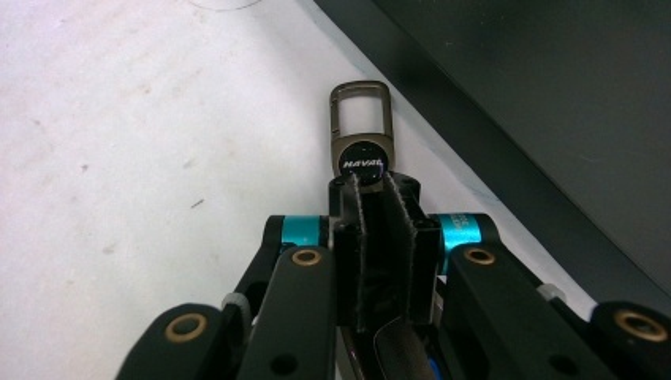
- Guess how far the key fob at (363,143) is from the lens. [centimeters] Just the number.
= 9.6
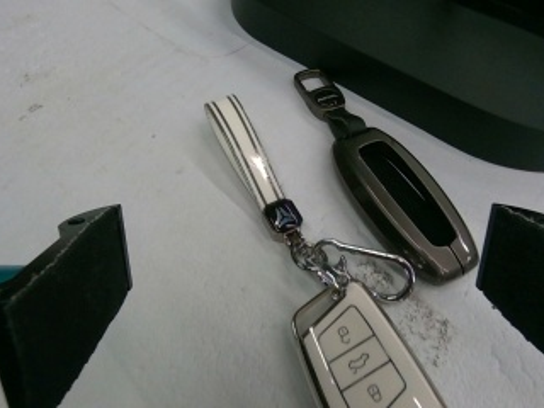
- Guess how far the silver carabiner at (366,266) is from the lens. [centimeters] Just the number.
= 17.2
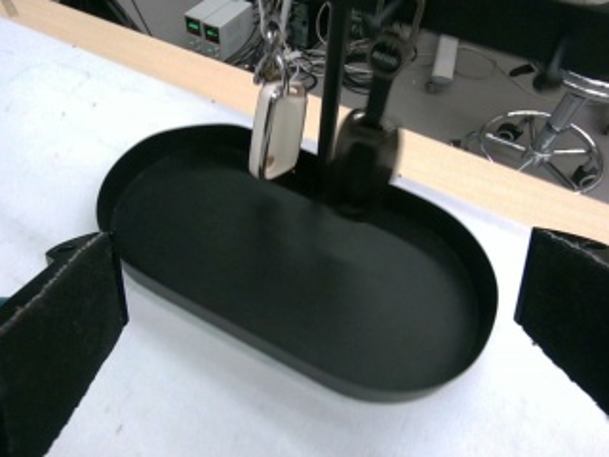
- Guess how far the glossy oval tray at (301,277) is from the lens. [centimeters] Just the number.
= 30.4
